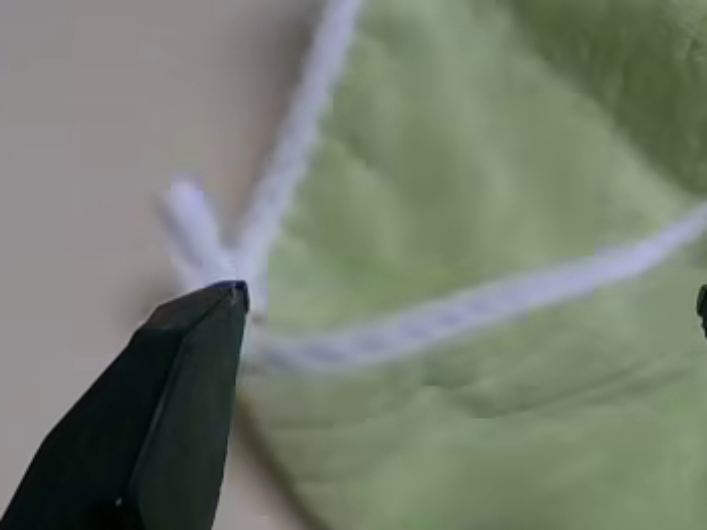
Of the spot at pixel (167, 45) and the spot at pixel (135, 403), which is a longer way from the camera? Return JSON.
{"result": "spot at pixel (167, 45)"}

I want to know how far the spot at pixel (63, 248) is from the camera. Measure in cm. Return JSON.
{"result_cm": 27.7}

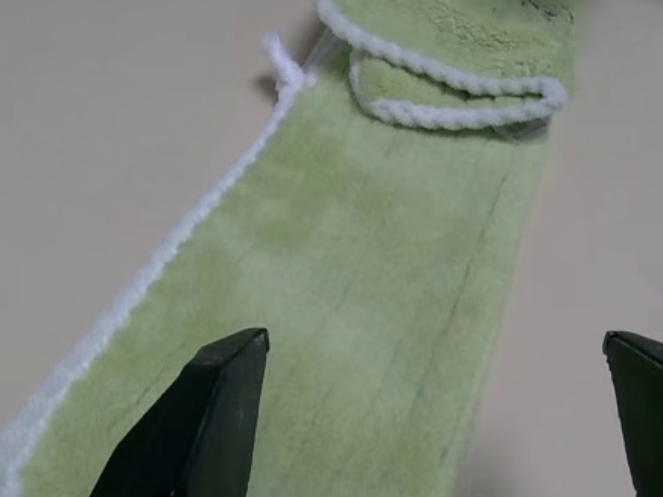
Of the spot at pixel (201, 256) and the spot at pixel (64, 166), which is a longer way from the camera? Return JSON.
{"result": "spot at pixel (64, 166)"}

I want to know how far the spot at pixel (593, 435) is from the camera. Measure in cm. Return JSON.
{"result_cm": 19.1}

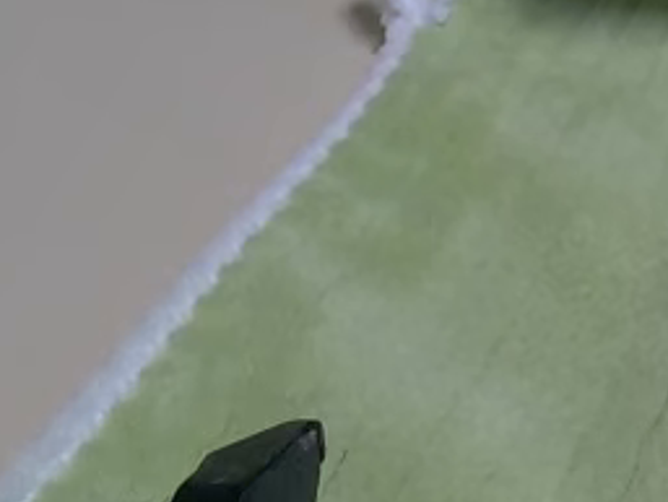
Of the spot at pixel (370, 394) and the spot at pixel (424, 1), which is a longer way from the camera? Return JSON.
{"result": "spot at pixel (424, 1)"}

I want to know how far the spot at pixel (61, 206) is from the camera. Measure in cm. Return JSON.
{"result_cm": 28.9}

